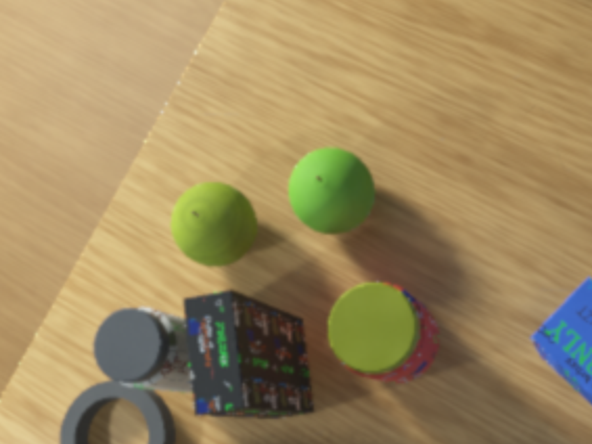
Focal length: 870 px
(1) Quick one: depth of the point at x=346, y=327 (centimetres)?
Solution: Around 70.5 cm.
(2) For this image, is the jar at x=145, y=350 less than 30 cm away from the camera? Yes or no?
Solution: No.
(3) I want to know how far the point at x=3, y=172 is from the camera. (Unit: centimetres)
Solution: Around 179.7 cm.
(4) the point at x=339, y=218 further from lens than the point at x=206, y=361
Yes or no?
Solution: Yes.
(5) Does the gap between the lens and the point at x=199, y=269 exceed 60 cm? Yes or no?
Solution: Yes.
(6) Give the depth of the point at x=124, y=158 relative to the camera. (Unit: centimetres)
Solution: Around 172.0 cm.
